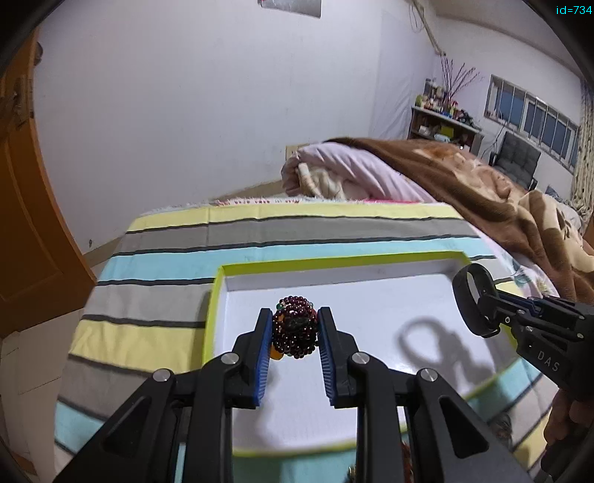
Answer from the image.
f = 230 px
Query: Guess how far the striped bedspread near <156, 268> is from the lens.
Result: Looks like 9.1 inches.
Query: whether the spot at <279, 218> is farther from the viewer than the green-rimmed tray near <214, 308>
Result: Yes.
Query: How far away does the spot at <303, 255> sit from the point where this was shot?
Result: Estimated at 10.1 inches.
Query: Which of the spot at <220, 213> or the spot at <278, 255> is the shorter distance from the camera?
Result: Looks like the spot at <278, 255>.
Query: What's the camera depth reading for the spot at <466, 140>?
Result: Roughly 60.4 inches.
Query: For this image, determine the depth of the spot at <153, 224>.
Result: Looks like 11.6 inches.
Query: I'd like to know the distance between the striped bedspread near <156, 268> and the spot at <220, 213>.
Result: About 4.9 inches.
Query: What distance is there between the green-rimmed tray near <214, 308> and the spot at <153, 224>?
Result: 8.5 inches or so.
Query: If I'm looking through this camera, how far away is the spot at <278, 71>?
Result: I'd estimate 36.4 inches.
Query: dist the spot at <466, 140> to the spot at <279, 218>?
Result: Just about 93.1 inches.
